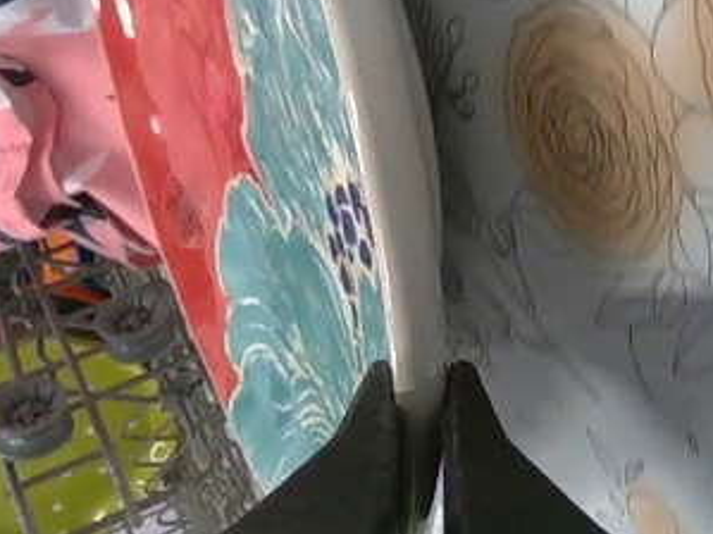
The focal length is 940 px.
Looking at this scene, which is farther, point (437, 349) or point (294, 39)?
point (294, 39)

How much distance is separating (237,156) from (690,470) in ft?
0.467

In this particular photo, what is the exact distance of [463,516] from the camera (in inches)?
3.32

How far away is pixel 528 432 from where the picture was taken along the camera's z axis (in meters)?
0.182

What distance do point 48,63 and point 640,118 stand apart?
277mm

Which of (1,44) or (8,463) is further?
(8,463)

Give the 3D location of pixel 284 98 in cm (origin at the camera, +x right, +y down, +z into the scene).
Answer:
(-1.5, -3.5, 19.9)

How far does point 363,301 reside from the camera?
188 millimetres

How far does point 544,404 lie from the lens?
17.1 cm

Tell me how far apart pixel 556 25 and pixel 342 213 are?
0.069 m

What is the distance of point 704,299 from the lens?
11.9 centimetres

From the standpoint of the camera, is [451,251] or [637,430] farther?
[451,251]

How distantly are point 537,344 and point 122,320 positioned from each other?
10.53 inches

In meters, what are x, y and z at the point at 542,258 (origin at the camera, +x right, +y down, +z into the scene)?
(0.031, -0.001, 0.154)

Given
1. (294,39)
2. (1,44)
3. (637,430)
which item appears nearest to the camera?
(637,430)

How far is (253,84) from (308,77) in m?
0.036

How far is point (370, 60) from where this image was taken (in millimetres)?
113

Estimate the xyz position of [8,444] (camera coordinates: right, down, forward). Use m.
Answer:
(-0.125, 0.064, 0.349)

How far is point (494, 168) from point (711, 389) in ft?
0.175

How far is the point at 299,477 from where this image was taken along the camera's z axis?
96mm

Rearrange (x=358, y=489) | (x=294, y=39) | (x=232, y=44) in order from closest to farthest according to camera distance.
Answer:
(x=358, y=489)
(x=294, y=39)
(x=232, y=44)

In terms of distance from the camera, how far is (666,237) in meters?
0.122

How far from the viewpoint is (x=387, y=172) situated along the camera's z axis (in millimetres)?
114
